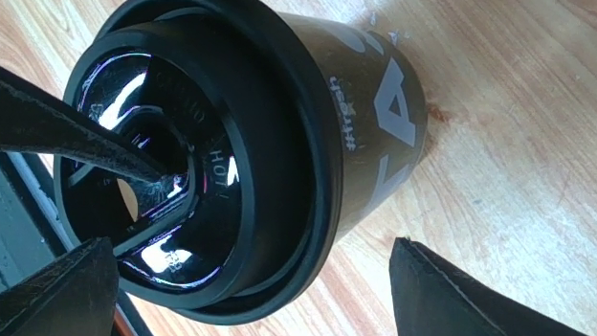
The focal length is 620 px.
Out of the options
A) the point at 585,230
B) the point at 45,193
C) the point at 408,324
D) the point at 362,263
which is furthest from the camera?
the point at 45,193

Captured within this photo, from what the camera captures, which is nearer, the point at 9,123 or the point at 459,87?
the point at 9,123

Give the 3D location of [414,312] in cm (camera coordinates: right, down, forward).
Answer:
(2.3, 2.9, 12.5)

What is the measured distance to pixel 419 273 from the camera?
0.400ft

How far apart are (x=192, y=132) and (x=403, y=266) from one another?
0.180ft

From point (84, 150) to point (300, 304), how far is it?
174 mm

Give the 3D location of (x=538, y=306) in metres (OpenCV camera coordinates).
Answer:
(0.082, 0.048, 0.217)

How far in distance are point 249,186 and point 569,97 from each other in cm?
11.7

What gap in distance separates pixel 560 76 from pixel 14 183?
1.062ft

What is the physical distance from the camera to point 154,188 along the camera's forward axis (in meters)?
0.145

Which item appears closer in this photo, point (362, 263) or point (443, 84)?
point (443, 84)

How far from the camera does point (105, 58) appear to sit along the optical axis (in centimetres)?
14.7

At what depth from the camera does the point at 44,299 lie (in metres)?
0.099

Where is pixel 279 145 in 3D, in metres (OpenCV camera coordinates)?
(-0.004, -0.005, 0.137)

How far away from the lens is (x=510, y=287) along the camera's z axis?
0.724 feet

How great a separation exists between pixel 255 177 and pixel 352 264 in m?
0.132

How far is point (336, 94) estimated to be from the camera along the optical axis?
6.06 inches

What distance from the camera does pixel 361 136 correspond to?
16.3 cm

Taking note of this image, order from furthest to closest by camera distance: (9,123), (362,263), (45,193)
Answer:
(45,193) → (362,263) → (9,123)

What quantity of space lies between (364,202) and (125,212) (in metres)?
0.066

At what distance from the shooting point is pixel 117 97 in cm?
14.6

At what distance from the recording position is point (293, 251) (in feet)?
0.481
